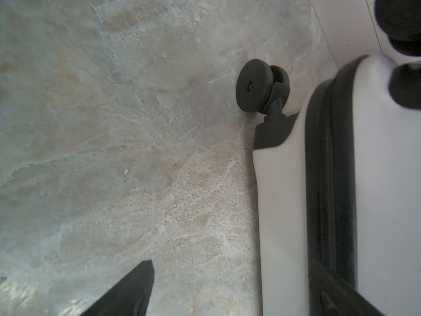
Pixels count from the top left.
Query: the depth at the luggage at (411, 191), in cm? Just the number.
Result: 9.9
Query: The luggage at (411, 191), left of the hand or right of it?
Result: right
Query: For the gripper to line up with the luggage at (411, 191), what vertical move in the tool frame is needed, in cm? Just the number. Use signs: + is up.
Result: 3.2
